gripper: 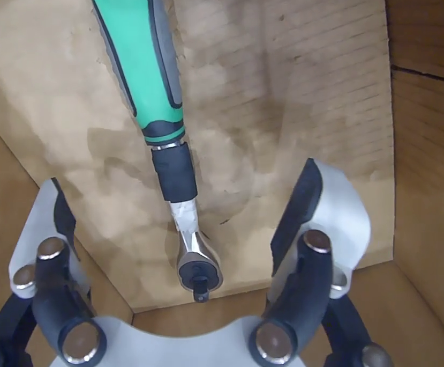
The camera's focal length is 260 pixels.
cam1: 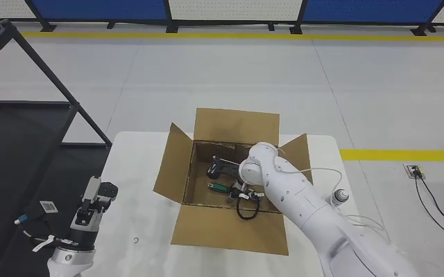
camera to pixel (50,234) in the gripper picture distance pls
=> 88 mm, roughly.
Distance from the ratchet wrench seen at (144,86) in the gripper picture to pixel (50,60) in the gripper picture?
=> About 60 mm.
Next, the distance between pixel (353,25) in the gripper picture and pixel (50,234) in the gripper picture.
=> About 161 mm, straight-line.
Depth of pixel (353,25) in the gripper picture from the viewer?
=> Somewhere near 123 mm.
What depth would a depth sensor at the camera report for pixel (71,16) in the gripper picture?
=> 110 mm from the camera.
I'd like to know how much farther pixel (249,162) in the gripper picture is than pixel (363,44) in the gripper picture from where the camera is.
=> Approximately 35 mm.
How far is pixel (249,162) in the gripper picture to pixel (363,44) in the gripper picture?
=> Around 86 mm.
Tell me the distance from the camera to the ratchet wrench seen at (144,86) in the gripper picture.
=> About 111 mm from the camera.
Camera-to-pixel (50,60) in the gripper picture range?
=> I'd say 120 mm.
